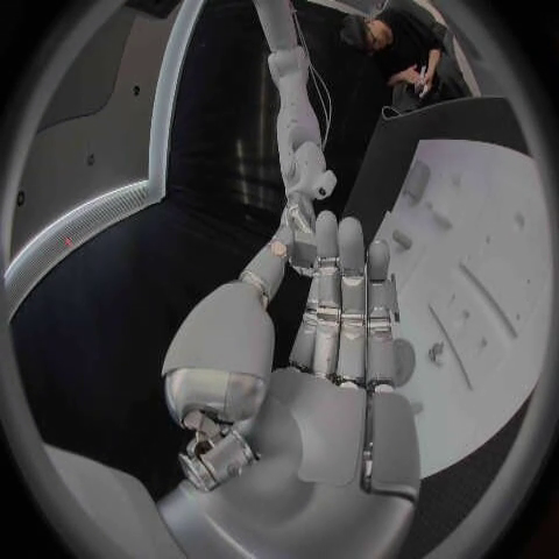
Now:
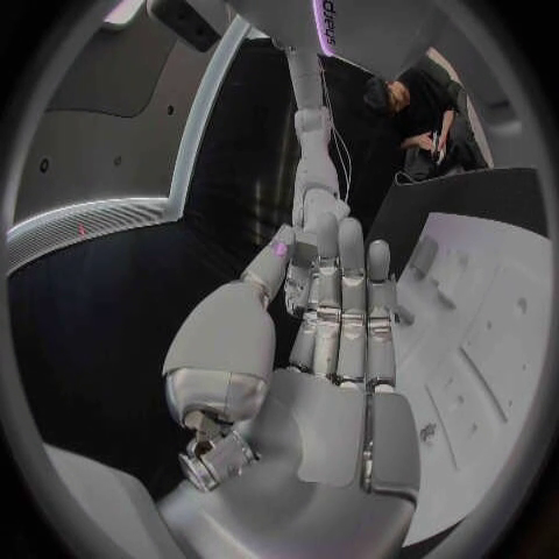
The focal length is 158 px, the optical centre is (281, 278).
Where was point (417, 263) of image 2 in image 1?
[410, 188]
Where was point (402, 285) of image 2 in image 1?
[397, 213]
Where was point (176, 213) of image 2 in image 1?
[158, 193]
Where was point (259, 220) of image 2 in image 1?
[244, 179]
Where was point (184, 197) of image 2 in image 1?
[164, 174]
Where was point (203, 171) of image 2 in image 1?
[180, 143]
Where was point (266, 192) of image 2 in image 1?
[248, 149]
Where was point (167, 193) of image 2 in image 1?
[146, 176]
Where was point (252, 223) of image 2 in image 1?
[237, 183]
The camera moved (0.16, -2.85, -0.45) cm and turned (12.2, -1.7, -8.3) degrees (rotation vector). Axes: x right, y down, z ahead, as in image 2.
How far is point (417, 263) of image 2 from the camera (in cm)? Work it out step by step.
Same point in image 1: (410, 188)
Lens distortion: too large to triangulate
Estimated depth: about 24.0 cm
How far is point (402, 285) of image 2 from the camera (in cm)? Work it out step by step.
Same point in image 1: (397, 213)
Lens distortion: too large to triangulate
Estimated depth: about 30.2 cm
